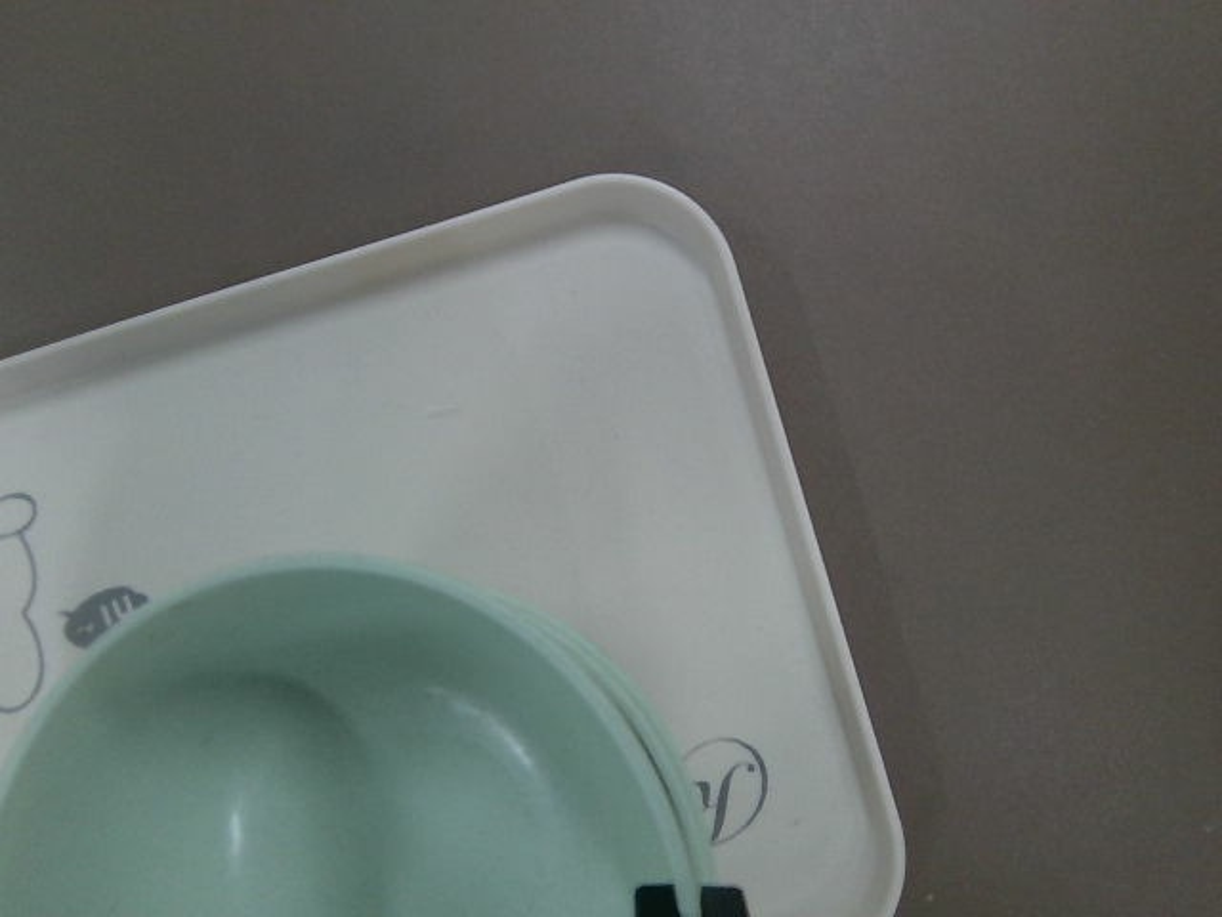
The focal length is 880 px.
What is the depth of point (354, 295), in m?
0.258
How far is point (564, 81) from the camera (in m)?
0.258
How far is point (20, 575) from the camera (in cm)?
26.4
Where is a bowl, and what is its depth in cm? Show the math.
Pixel: (323, 765)
Opposite edges: (29, 742), (659, 742)
Apparent size = 659 − 29 = 630 px
Physical size ≈ 14.4 cm
Depth = focal length × physical size / apparent size = 880 × 14.4 / 630 = 20.1 cm
